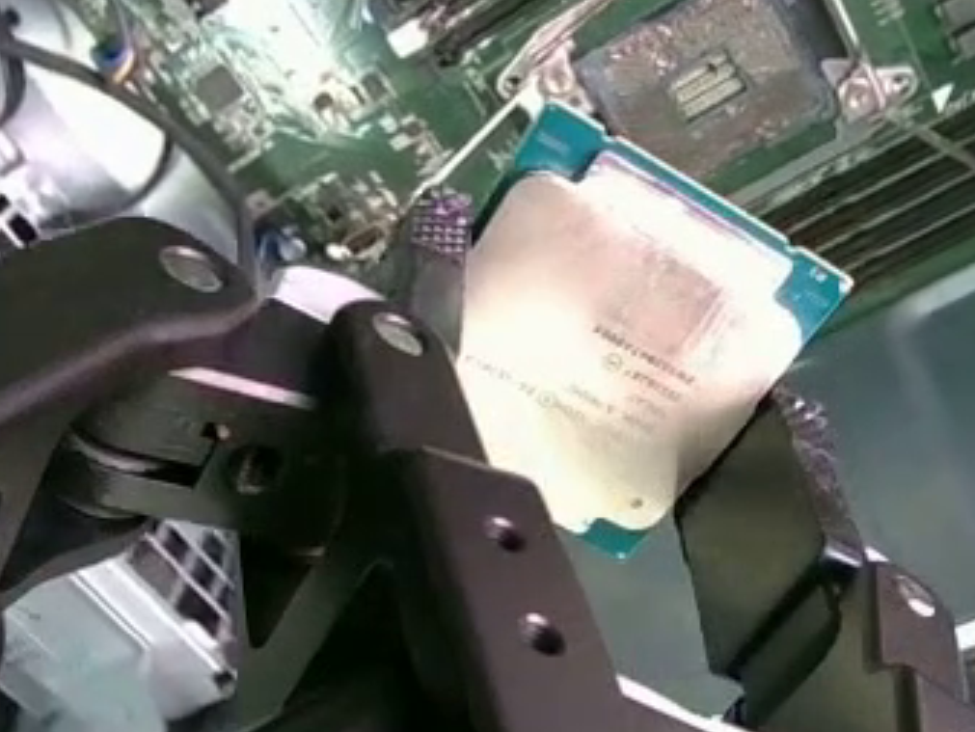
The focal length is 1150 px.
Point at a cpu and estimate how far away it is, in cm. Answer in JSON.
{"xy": [626, 334], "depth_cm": 14.3}
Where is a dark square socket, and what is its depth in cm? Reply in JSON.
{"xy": [721, 47], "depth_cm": 31.8}
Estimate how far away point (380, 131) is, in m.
0.340
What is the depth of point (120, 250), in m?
0.103
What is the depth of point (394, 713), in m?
0.076
